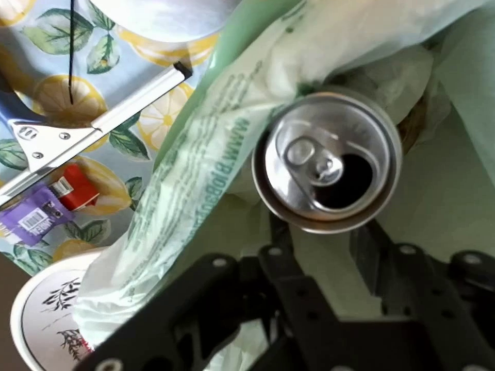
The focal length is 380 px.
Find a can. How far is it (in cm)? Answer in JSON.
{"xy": [327, 152], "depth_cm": 14.0}
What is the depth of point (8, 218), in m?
0.394
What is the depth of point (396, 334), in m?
0.091
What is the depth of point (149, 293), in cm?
17.8
